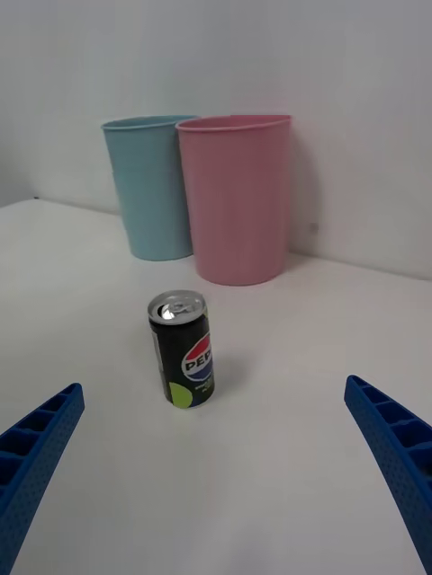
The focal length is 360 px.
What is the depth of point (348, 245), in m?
0.561
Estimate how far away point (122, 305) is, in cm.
50.6
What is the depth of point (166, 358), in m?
0.309
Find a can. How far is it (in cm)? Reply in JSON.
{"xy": [184, 349], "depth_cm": 30.3}
